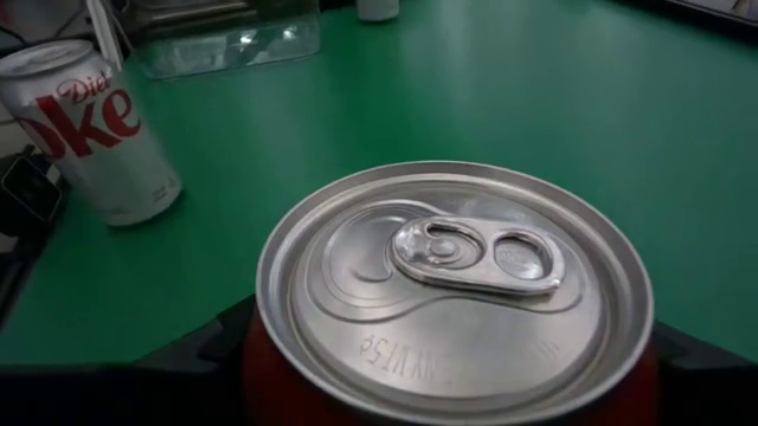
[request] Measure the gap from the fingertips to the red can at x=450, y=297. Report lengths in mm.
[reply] 46 millimeters
